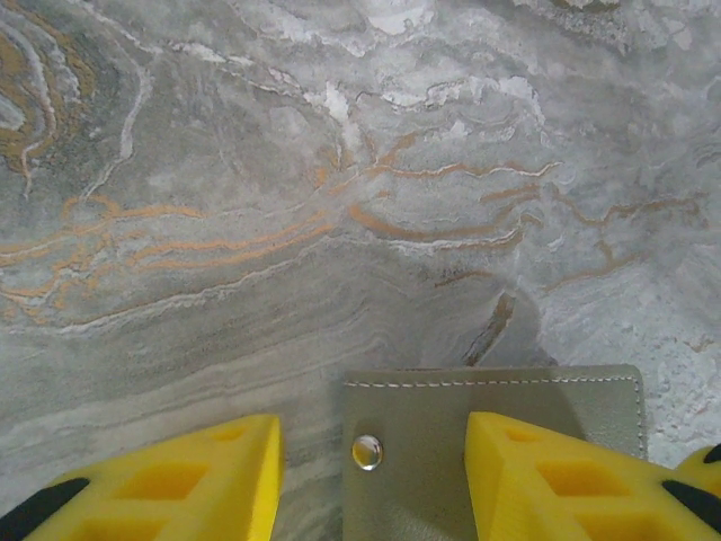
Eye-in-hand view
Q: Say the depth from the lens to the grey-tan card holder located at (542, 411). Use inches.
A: 4.0
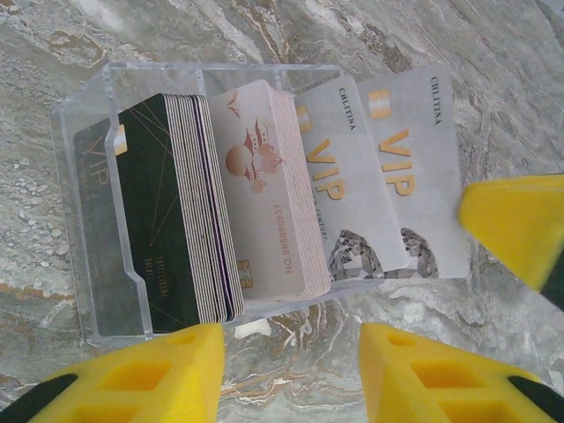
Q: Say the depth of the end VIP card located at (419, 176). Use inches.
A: 5.7
